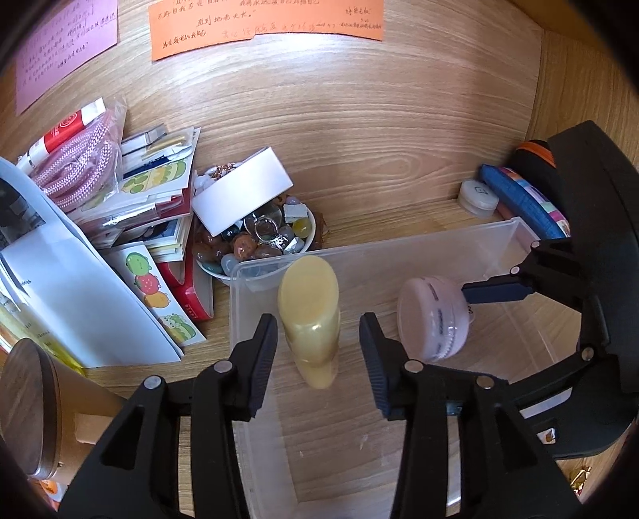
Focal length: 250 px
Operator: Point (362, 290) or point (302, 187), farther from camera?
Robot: Point (302, 187).
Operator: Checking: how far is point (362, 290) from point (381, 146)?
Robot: approx 16.5 cm
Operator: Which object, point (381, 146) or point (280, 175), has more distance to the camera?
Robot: Point (381, 146) is further away.
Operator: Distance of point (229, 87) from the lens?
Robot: The depth is 16.3 cm.
